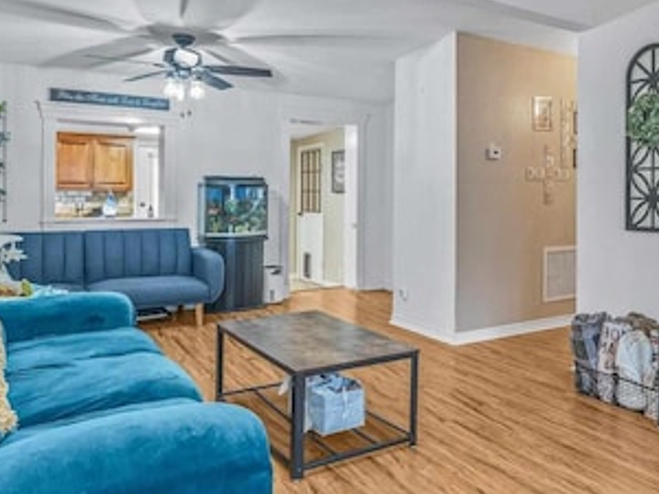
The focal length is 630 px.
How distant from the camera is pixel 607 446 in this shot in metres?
2.83

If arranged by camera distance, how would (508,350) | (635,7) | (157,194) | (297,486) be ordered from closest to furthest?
(297,486) < (635,7) < (508,350) < (157,194)

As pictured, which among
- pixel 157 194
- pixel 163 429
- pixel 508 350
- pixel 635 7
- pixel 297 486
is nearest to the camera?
pixel 163 429

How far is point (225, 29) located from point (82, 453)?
373cm

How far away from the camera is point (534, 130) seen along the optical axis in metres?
4.99

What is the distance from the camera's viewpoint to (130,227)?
6417 millimetres

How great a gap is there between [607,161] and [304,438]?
244 cm

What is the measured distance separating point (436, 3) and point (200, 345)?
9.80 ft

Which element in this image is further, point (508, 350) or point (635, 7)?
point (508, 350)

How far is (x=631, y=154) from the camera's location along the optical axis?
11.7 ft

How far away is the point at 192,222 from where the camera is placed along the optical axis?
22.0ft

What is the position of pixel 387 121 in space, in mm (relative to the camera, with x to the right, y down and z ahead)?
(730, -1534, 7585)

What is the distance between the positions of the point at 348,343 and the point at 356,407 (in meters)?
0.29

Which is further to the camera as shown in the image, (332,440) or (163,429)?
(332,440)

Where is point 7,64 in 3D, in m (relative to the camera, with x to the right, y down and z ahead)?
(-2.78, -1.63, 5.96)

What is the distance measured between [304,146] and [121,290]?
4.08 m

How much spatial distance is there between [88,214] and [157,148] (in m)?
0.96

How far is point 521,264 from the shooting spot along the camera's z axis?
5003 millimetres

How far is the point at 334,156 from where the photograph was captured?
26.5 ft

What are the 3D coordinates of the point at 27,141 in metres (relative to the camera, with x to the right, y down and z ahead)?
(-2.67, -0.98, 6.15)

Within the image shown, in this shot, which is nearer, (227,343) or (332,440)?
(332,440)

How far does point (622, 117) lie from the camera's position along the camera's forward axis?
3608 millimetres

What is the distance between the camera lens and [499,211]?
192 inches
